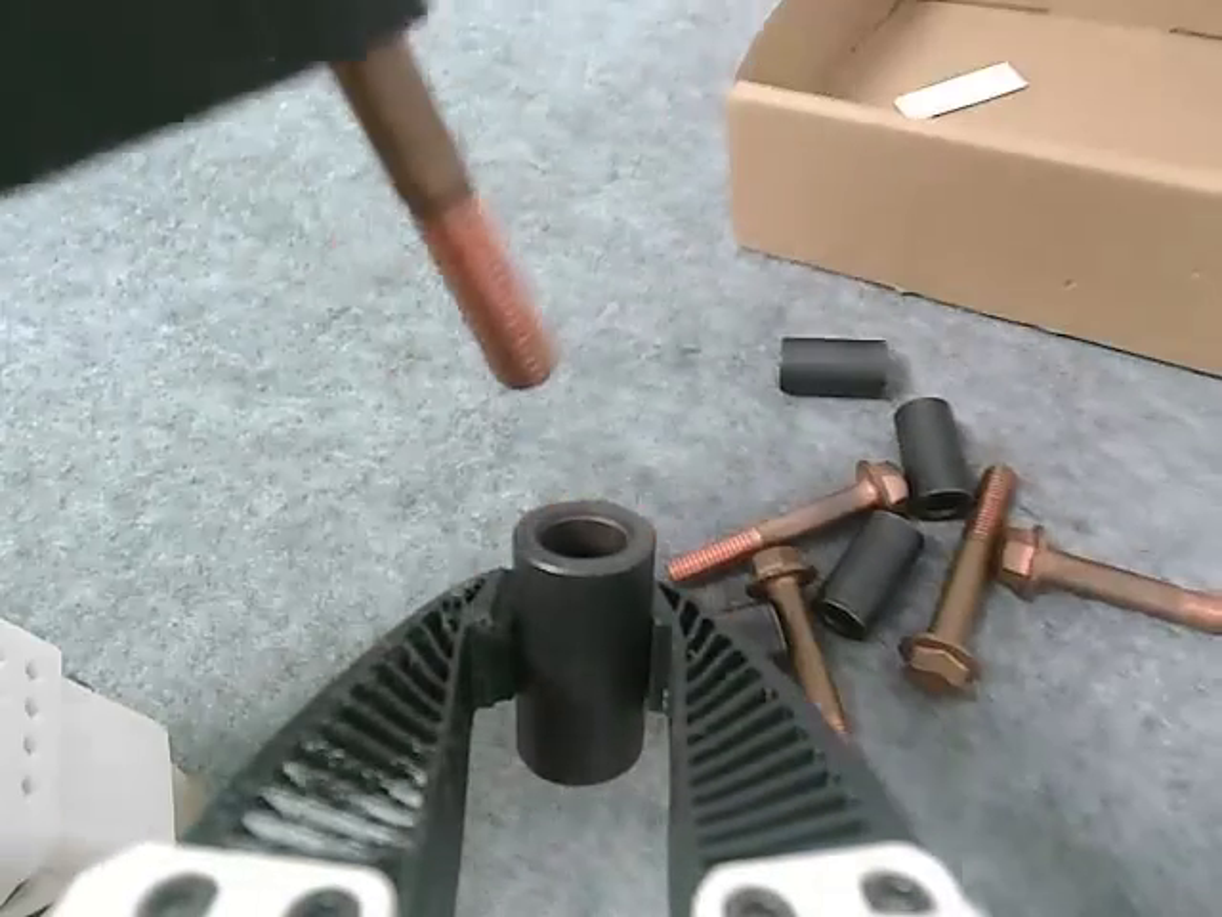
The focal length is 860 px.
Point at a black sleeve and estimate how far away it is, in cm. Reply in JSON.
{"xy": [579, 661], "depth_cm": 12.2}
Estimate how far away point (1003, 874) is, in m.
0.207
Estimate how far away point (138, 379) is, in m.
0.339
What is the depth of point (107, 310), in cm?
36.4
